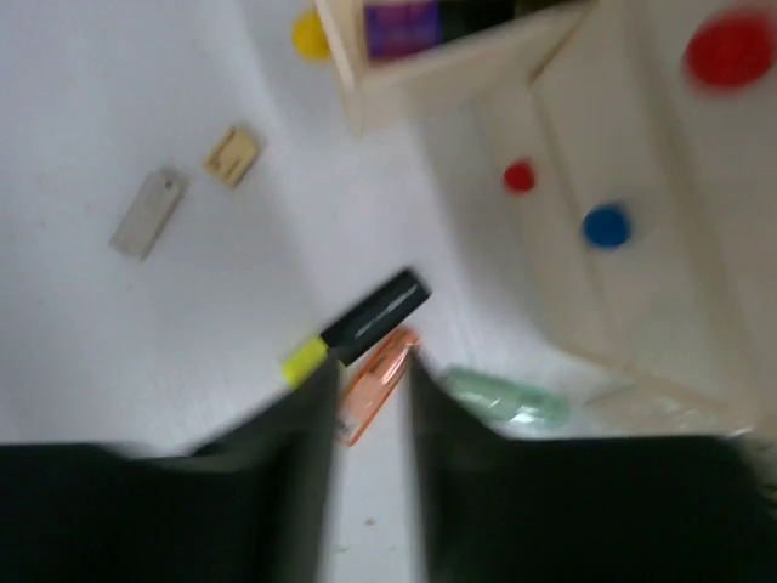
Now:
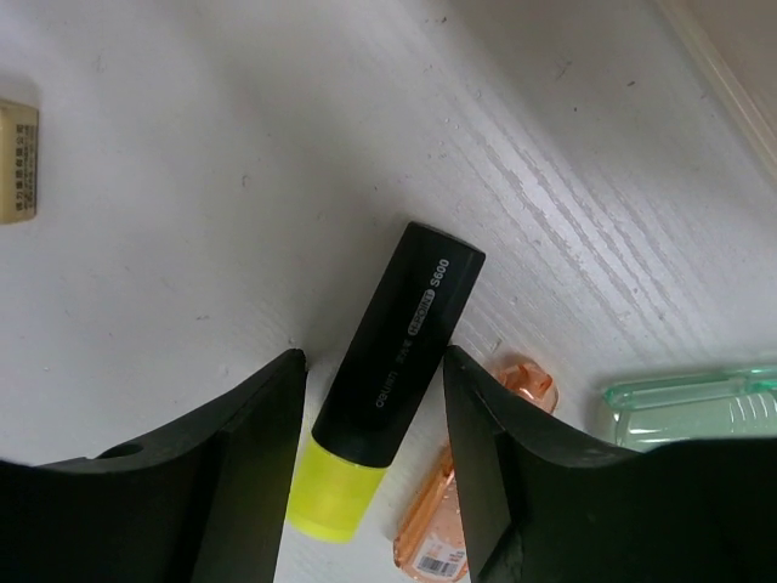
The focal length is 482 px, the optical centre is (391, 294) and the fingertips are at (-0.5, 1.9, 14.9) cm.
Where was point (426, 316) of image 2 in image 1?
[398, 305]
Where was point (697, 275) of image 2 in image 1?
[502, 334]
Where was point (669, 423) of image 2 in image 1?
[476, 393]
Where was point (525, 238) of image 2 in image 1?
[440, 291]
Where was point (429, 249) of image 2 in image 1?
[409, 279]
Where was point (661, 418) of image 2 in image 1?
[472, 389]
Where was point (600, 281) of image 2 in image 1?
[463, 320]
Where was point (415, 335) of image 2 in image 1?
[390, 311]
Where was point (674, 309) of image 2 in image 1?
[489, 345]
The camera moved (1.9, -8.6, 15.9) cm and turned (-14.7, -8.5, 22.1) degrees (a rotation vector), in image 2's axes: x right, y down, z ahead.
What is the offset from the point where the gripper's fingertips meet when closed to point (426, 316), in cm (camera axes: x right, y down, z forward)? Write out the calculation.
In image 1: (398, 305)
Lens distortion: small
With the camera's turn undone = (398, 305) rotated by (14.7, 8.5, -22.1) degrees = (449, 164)
Parallax in y = 164 - 316 = -152 px
Pixels from centre = 164 - 294 = -130 px
Depth = (focal length * move down - pixels from centre * move ahead) / parallax = (482 * (-8.6) - (-130) * 15.9) / (-152) = (-4145.2 - (-2067)) / (-152) = -2078.2 / (-152) = 13.7 cm
Right of the camera = (x - centre x) * depth / focal length = (426 - 391) * 13.7 / 482 = 1.0 cm
Down from the camera = (y - centre y) * depth / focal length = (316 - 294) * 13.7 / 482 = 0.6 cm
From the fingertips = (right, down, depth) - fingertips = (1.0, 0.6, 13.7) - (-0.5, 1.9, 14.9) = (1.5, -1.3, -1.2) cm
Would the fingertips close on that exact spot? maybe
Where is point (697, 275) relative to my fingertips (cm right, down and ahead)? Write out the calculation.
In image 1: (502, 334)
Lens distortion: small
With the camera's turn undone = (502, 334) rotated by (14.7, 8.5, -22.1) degrees = (566, 148)
Parallax in x = 566 - 697 = -131 px
Pixels from centre = 566 - 391 = 175 px
Depth = (focal length * move right - pixels from centre * move ahead) / parallax = (482 * 1.9 - 175 * 15.9) / (-131) = (915.8 - 2782.5) / (-131) = -1866.7 / (-131) = 14.2 cm
Right of the camera ≈ 9.2 cm
Down from the camera ≈ -0.6 cm
From the fingertips = (right, down, depth) - fingertips = (9.2, -0.6, 14.2) - (-0.5, 1.9, 14.9) = (9.7, -2.5, -0.7) cm
Would the fingertips close on that exact spot? no
